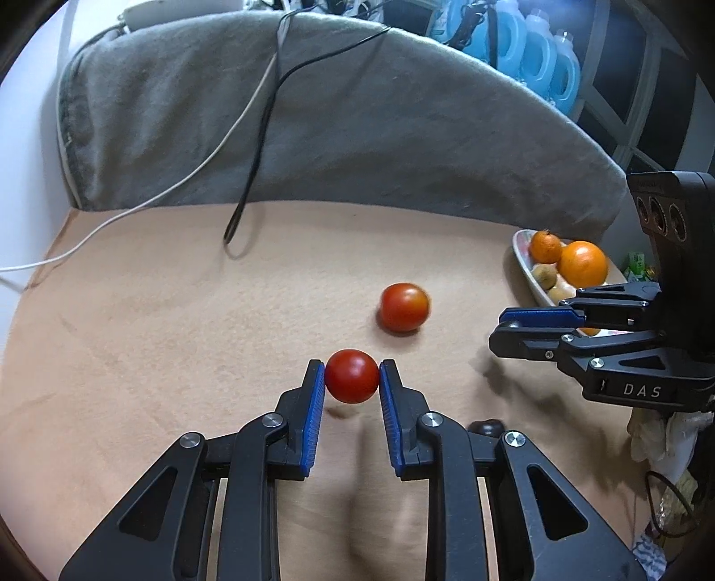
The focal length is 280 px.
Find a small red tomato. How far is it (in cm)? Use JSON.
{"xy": [351, 370], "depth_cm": 11.2}
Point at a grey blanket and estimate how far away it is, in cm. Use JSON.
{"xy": [405, 122], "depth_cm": 21.5}
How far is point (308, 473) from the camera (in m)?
0.07
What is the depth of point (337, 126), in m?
0.21
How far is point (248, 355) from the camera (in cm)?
14.4
